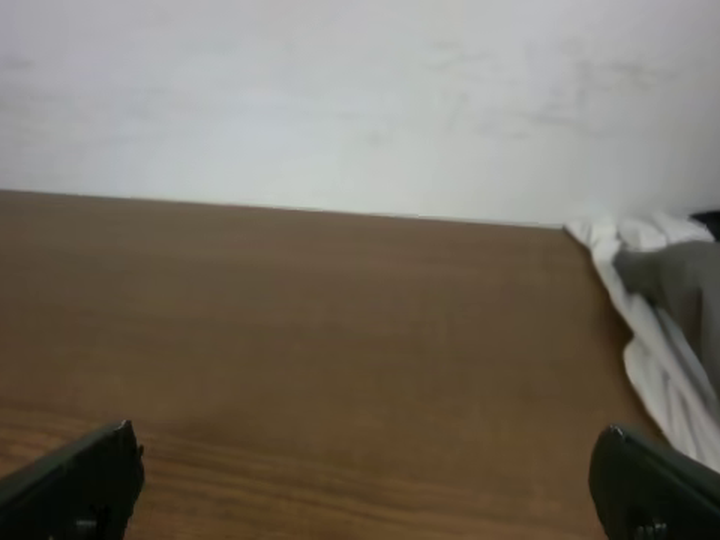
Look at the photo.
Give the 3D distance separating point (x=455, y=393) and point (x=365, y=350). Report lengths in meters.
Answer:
0.081 m.
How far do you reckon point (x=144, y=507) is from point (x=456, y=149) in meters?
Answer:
0.476 m.
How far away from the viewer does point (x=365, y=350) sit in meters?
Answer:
0.391 m.
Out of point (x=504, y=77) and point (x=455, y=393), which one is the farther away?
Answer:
Point (x=504, y=77).
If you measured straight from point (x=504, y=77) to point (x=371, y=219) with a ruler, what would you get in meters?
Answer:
0.224 m.
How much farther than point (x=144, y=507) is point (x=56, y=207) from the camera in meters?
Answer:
0.382 m.
